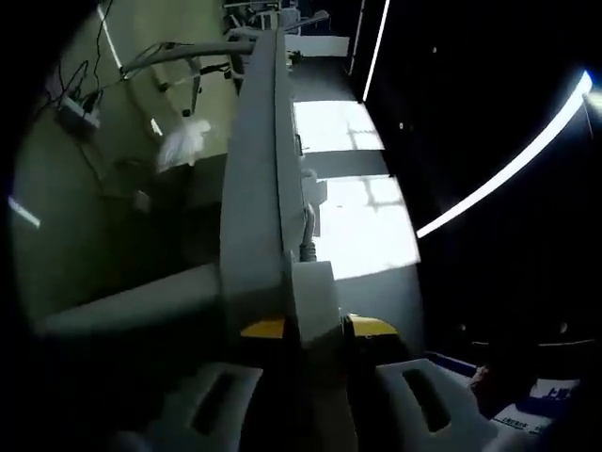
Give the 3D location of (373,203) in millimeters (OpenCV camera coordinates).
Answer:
(1023, -395, 3302)

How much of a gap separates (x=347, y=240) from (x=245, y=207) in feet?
9.711

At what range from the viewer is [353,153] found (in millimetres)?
3583

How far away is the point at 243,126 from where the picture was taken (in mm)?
227

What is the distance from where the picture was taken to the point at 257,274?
164 millimetres

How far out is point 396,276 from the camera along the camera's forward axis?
292.2cm

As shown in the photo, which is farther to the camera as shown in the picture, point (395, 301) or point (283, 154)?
point (395, 301)

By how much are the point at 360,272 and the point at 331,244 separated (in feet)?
2.064

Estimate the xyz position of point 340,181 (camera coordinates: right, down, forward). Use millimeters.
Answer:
(466, -801, 3412)

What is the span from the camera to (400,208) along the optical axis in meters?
3.297

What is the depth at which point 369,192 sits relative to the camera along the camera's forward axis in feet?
11.037

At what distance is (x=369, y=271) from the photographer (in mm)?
2931

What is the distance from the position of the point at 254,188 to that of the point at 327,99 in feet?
16.350

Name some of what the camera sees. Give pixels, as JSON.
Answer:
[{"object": "white power strip", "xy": [79, 114]}]

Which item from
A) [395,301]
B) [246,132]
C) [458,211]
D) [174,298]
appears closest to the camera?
[174,298]

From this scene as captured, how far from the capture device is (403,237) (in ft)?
10.265

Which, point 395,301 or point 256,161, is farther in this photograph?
point 395,301

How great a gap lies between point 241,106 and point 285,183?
0.530 ft
